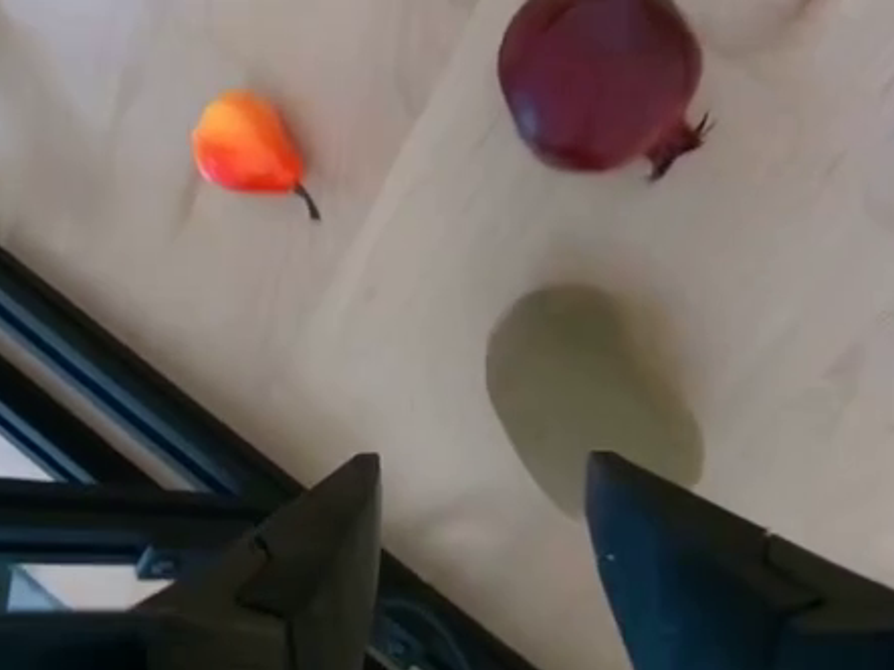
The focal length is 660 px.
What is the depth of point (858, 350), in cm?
18.0
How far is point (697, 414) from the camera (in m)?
0.20
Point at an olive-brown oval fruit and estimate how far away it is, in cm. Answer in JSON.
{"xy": [596, 394], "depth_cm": 21.2}
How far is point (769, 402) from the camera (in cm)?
19.4
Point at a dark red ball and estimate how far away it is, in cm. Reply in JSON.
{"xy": [598, 81], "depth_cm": 14.9}
